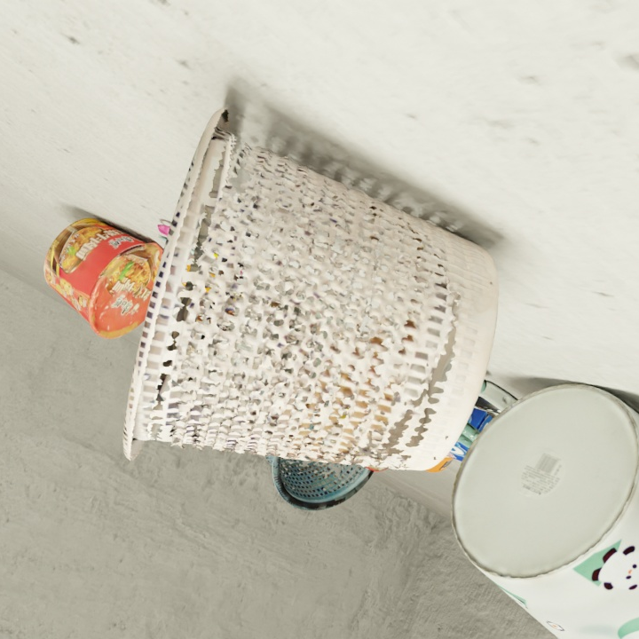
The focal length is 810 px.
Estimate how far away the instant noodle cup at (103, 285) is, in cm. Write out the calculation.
Opposite edges: (46, 254), (150, 298)
Physical size across the line of sight ≈ 14.7 cm
Size in pixels = √((150 − 46)² + (298 − 254)²) = 113 px
Distance from the camera = focal length × physical size ÷ size in pixels = 810 × 14.7 ÷ 113 = 105.4 cm
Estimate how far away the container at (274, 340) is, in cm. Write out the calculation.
Opposite edges: (223, 331), (337, 331)
Physical size across the line of sight ≈ 13.0 cm
Size in pixels = 337 − 223 = 114 px
Distance from the camera = focal length × physical size ÷ size in pixels = 810 × 13.0 ÷ 114 = 92.4 cm
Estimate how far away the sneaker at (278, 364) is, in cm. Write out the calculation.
Opposite edges: (203, 363), (341, 372)
Physical size across the line of sight ≈ 19.8 cm
Size in pixels = √((341 − 203)² + (372 − 363)²) = 138 px
Distance from the camera = focal length × physical size ÷ size in pixels = 810 × 19.8 ÷ 138 = 116.2 cm
